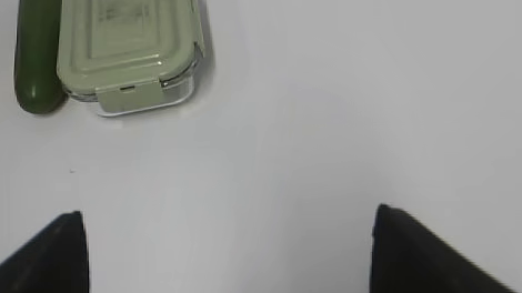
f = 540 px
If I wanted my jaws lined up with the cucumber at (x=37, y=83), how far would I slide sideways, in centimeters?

13.9 centimeters left

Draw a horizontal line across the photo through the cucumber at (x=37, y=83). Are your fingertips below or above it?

Below

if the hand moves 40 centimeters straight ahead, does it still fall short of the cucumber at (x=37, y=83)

No

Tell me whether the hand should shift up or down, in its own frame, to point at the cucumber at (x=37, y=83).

Down

